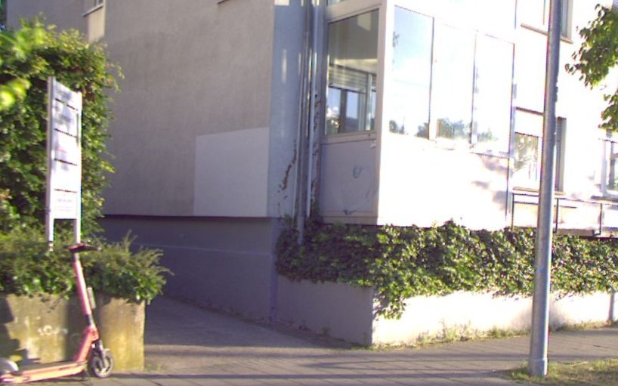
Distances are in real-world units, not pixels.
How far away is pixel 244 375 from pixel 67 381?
1.62m

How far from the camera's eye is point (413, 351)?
883 centimetres

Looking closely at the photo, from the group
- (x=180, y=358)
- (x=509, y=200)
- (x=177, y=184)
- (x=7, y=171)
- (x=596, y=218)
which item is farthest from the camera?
(x=596, y=218)

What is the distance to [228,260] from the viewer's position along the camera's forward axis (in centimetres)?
1145

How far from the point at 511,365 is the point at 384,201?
3.04m

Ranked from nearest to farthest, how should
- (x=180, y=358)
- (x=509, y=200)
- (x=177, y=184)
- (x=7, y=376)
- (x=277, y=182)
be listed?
(x=7, y=376)
(x=180, y=358)
(x=277, y=182)
(x=509, y=200)
(x=177, y=184)

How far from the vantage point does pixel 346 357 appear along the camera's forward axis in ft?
27.2

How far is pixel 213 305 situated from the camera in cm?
1153

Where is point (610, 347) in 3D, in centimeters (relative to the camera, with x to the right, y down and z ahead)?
(401, 198, 983)

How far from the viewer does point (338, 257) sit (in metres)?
10.1

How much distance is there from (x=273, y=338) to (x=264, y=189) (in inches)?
95.7

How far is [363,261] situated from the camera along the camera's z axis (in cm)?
1001

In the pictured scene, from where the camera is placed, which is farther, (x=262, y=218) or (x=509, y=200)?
(x=509, y=200)

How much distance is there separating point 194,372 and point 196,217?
552cm

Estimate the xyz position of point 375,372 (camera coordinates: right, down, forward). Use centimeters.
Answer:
(68, 175, 747)

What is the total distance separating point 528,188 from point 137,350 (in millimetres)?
9205

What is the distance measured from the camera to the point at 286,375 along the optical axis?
7.15 m

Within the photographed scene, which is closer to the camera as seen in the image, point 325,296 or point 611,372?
point 611,372

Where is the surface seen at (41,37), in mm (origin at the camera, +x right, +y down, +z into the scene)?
(-989, -550, 2836)

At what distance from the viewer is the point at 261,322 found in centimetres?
1022

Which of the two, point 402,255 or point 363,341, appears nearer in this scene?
point 363,341

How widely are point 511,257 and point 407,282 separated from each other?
2.65 meters

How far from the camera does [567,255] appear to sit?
41.0 feet
